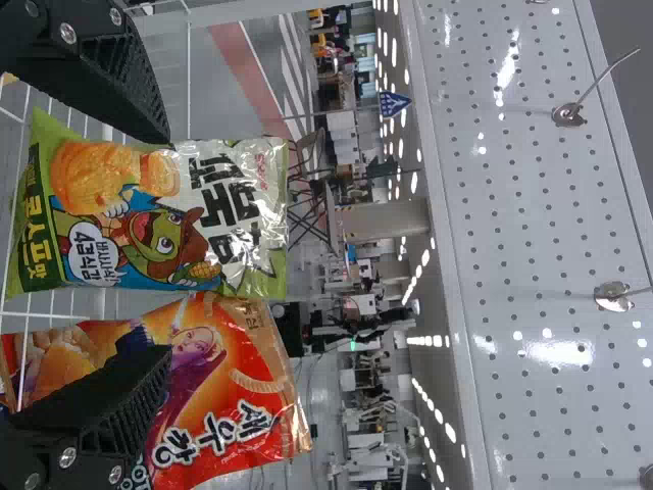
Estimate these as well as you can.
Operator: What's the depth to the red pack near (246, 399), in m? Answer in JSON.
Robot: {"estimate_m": 0.328}
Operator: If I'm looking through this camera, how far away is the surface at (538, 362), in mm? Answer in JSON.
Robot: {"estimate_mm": 340}
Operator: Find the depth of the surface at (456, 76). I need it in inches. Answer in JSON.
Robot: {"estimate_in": 16.0}
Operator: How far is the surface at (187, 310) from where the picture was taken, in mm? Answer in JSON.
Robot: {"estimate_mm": 346}
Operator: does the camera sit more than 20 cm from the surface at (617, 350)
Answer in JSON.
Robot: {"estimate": true}
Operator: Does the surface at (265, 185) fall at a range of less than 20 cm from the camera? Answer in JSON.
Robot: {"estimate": false}
